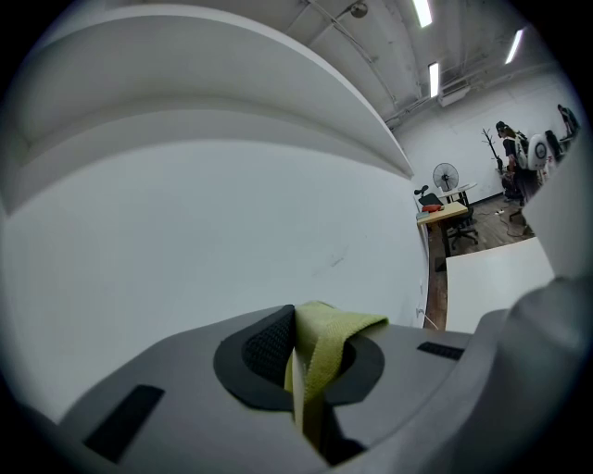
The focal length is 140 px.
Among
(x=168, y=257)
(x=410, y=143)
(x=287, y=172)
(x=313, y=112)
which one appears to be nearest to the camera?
(x=168, y=257)

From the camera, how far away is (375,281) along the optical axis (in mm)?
376

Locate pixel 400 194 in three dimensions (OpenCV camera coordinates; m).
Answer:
(0.954, -0.377, 1.038)

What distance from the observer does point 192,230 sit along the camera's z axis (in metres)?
0.146

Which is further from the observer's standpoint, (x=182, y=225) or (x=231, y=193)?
(x=231, y=193)

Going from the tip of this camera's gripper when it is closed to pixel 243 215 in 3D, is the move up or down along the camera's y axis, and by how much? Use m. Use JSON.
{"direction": "up", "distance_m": 0.084}

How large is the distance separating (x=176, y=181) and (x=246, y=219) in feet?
0.355

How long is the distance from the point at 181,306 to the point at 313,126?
552 mm

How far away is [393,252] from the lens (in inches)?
21.02

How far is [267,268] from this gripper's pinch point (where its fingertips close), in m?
0.095

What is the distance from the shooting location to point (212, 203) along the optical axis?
167mm

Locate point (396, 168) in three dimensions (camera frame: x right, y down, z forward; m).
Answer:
(1.325, -0.897, 1.460)

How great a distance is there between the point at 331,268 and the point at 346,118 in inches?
22.30

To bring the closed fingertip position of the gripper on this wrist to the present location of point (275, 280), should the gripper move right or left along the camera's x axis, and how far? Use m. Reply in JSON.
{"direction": "left", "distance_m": 0.034}

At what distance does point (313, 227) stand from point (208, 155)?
0.219m

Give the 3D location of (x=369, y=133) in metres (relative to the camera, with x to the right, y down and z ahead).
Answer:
(0.397, -0.546, 0.582)

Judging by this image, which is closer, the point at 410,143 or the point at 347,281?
the point at 347,281

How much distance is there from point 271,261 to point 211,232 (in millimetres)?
89

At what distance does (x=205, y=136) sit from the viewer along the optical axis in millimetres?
175

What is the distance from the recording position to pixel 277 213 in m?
0.225

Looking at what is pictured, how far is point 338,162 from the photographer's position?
0.412 m

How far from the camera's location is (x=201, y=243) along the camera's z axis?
0.149 meters

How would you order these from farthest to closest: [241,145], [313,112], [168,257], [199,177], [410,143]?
1. [410,143]
2. [313,112]
3. [241,145]
4. [199,177]
5. [168,257]

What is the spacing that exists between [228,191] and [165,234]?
101 mm

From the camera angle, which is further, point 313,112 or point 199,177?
point 313,112

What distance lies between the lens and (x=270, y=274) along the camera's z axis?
0.193 m

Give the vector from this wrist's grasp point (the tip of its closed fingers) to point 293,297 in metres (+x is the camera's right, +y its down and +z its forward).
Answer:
(-0.009, 0.041, 0.095)
